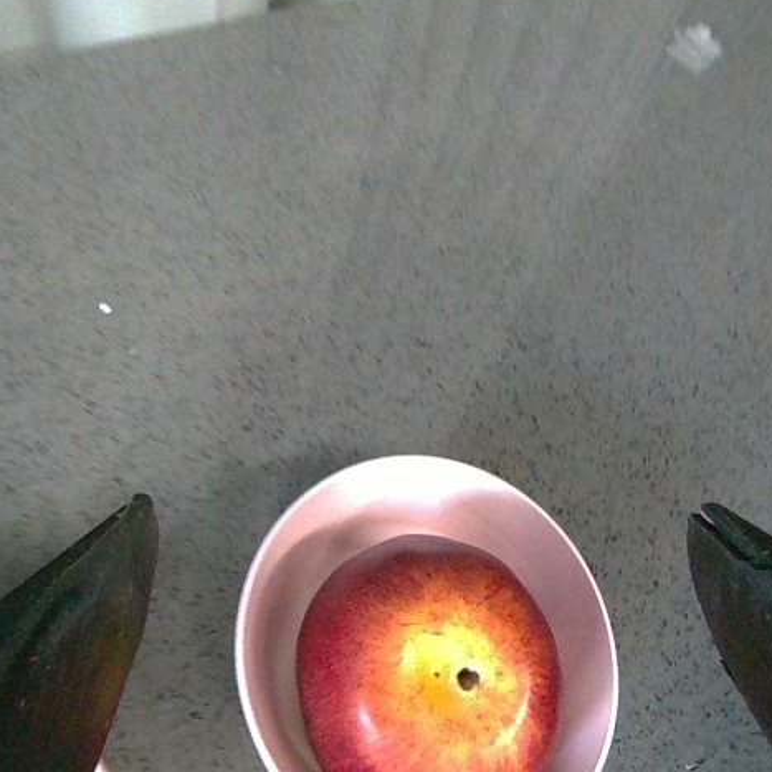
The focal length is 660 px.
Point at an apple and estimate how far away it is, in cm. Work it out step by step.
Pixel: (428, 660)
Opposite edges: (298, 652), (556, 652)
Size in the image = 556 − 298 = 258 px
True size ≈ 7.2 cm
Distance from the camera = focal length × true size / size in the image = 660 × 7.2 / 258 = 18.4 cm
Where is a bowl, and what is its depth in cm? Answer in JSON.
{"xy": [377, 500], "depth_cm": 22.7}
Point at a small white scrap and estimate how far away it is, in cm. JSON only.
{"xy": [693, 48], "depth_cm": 51.4}
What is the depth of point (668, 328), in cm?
34.6
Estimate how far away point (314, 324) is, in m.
0.307
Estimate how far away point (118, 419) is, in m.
0.266
